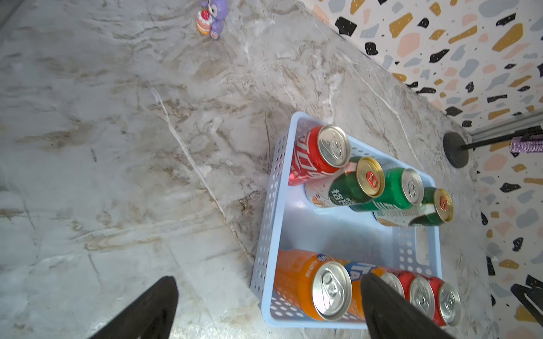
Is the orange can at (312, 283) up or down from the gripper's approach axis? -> down
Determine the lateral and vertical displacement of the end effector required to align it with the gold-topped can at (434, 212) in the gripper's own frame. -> right 270 millimetres, down 99 millimetres
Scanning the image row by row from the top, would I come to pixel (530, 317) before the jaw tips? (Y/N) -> N
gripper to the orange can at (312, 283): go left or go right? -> right
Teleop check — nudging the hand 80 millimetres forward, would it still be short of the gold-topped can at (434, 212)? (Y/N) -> Y
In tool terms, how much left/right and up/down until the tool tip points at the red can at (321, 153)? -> right 65 millimetres, up 7 millimetres
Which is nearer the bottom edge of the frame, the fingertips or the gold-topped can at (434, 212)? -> the fingertips
